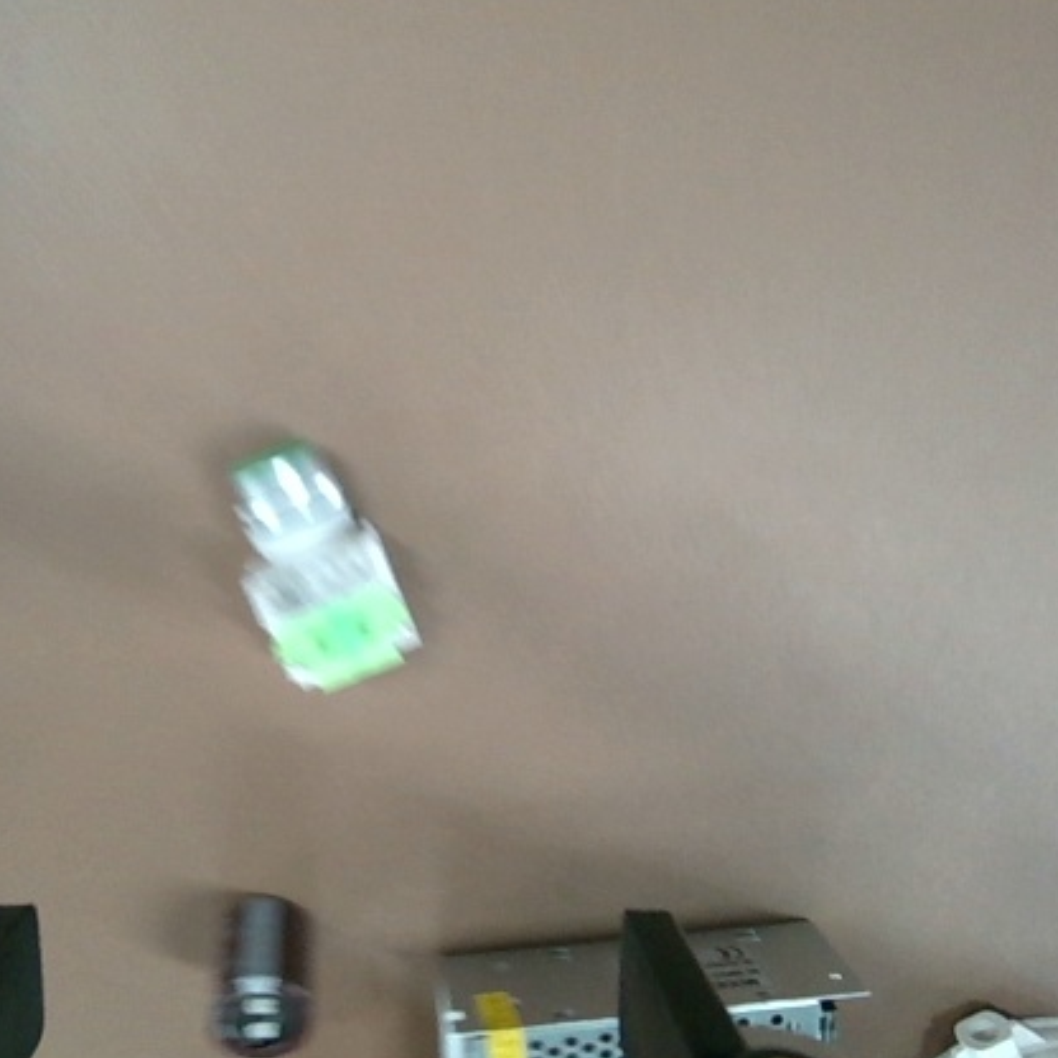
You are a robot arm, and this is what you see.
I'm curious how long the capacitor is. 4.9 cm.
how wide the capacitor is? 2.6 cm.
what is distance of the capacitor to the camera 27.6 cm.
